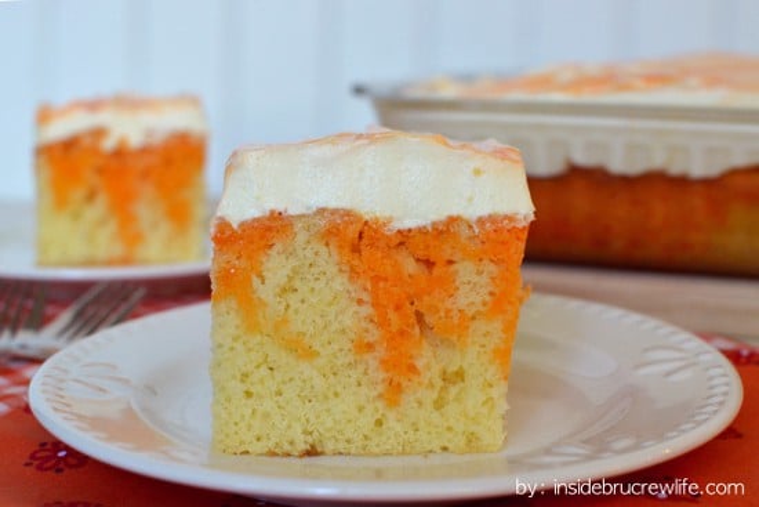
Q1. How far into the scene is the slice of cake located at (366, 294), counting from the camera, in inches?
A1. 13.8

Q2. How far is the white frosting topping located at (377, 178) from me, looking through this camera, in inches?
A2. 13.7

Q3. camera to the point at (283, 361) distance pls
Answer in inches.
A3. 14.0

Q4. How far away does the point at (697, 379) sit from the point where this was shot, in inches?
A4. 14.6

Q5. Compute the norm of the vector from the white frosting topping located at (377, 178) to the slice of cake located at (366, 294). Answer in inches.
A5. 1.0

